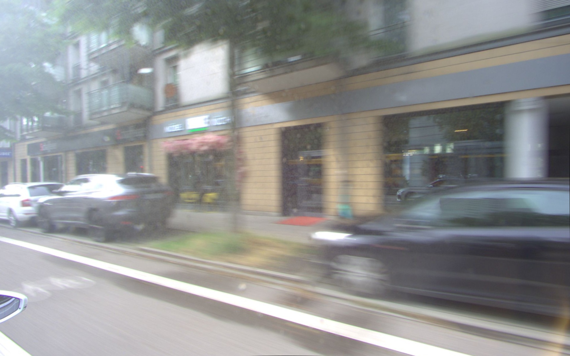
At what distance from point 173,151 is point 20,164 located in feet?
60.0

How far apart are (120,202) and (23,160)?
22.7 metres

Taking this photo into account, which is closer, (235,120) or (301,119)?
(235,120)

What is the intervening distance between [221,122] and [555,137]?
43.4 ft

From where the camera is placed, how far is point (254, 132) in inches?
417

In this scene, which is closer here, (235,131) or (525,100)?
(235,131)

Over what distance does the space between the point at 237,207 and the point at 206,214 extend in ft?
17.8

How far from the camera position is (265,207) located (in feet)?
34.1

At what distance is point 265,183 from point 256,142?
148 cm

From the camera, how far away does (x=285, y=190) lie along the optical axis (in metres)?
10.4

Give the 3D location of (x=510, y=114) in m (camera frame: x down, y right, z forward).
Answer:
(-1.69, 5.78, 7.48)

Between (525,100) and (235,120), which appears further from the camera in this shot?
(525,100)

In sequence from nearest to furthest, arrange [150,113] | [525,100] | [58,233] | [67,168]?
1. [525,100]
2. [58,233]
3. [150,113]
4. [67,168]

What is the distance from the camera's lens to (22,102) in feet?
47.8

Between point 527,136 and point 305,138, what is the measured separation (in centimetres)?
966

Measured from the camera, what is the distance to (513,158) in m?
6.95

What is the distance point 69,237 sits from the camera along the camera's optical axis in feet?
25.7

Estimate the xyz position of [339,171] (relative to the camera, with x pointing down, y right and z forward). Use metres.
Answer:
(-0.37, 1.65, 8.90)

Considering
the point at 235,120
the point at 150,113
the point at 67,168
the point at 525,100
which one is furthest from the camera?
the point at 67,168

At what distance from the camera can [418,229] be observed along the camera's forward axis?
128 inches

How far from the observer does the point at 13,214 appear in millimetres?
9815

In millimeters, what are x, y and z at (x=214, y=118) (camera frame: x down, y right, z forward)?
(-2448, -2803, 11481)

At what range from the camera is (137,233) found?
8132mm
